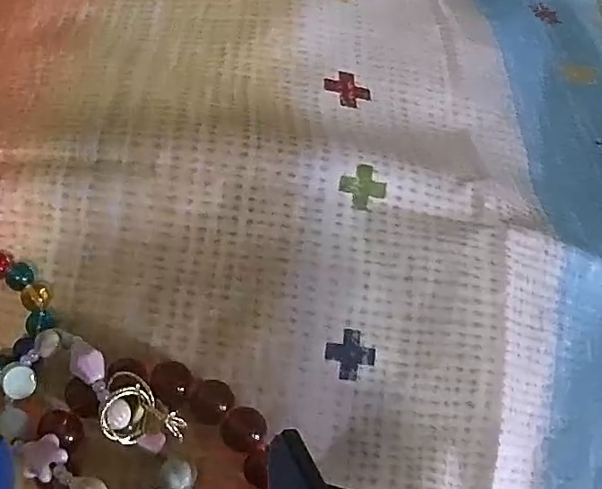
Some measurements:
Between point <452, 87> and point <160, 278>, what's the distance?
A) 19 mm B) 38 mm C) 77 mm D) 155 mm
D
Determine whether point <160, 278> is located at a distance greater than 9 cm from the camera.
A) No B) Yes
B
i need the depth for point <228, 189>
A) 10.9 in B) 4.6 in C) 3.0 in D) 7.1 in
D
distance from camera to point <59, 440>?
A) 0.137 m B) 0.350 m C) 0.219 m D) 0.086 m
A
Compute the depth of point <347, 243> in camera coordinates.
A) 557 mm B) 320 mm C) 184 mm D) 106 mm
C
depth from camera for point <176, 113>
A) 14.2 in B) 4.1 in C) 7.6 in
C
